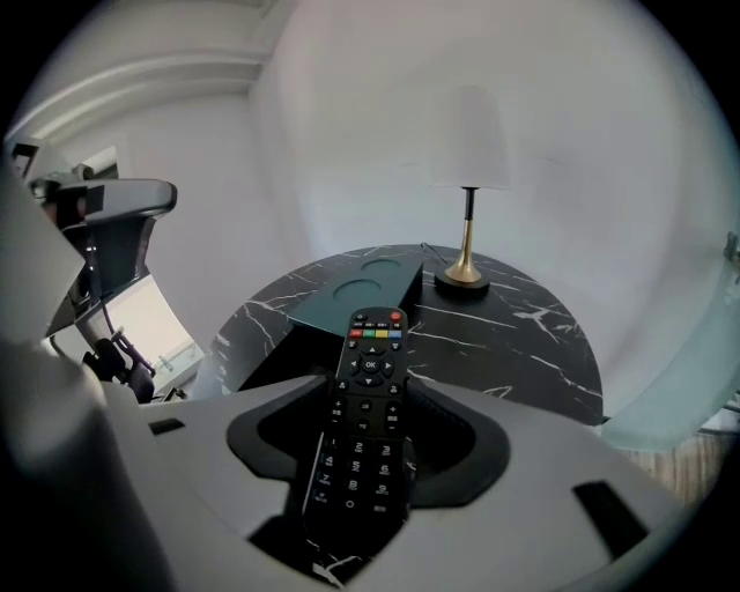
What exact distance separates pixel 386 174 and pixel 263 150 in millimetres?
1103

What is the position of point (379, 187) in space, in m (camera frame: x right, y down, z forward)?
(0.031, -0.414, 0.620)

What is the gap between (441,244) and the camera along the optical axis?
0.59 metres

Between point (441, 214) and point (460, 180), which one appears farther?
point (441, 214)

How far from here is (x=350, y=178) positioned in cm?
67.1

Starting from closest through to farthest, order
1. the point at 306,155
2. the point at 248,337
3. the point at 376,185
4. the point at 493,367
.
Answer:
the point at 493,367
the point at 248,337
the point at 376,185
the point at 306,155

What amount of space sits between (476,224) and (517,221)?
12.3 centimetres

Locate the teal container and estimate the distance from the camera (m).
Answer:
(362,288), 0.287 m

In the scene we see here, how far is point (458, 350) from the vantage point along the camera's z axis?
23.4cm

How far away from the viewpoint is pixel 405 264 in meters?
0.34

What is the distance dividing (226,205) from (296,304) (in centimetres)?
126.5

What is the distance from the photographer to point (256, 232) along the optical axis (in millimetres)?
1218

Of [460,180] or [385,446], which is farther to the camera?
[460,180]

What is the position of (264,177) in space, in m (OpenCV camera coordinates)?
(-0.840, -0.912, 1.088)

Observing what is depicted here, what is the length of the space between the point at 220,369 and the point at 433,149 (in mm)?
546

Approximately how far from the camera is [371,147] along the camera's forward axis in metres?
0.54

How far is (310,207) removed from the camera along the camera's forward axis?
927 millimetres

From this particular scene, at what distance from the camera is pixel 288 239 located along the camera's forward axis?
1282 millimetres

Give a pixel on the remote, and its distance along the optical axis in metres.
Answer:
(370, 341), 0.118 metres
